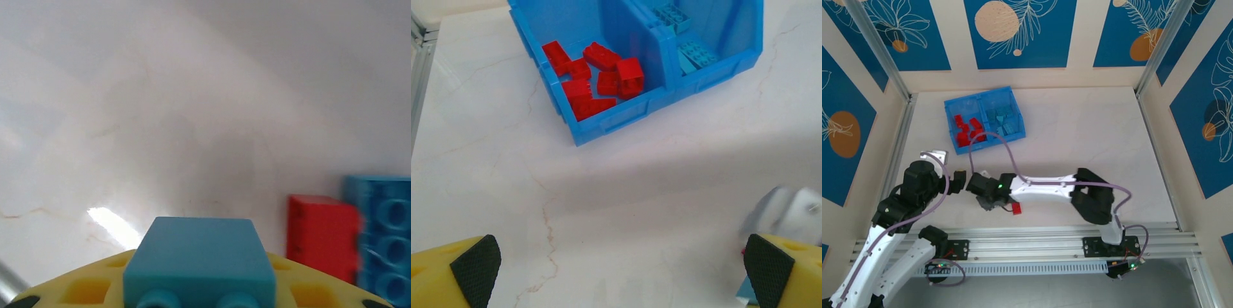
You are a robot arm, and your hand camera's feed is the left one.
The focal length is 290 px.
range to the spot at column 405, row 92: 145 mm
depth gap the spot at column 185, row 193 vs the held blue brick located at column 197, row 259: 87 mm
depth to the spot at column 71, row 25: 156 mm
measured depth of the spot at column 75, row 35: 156 mm
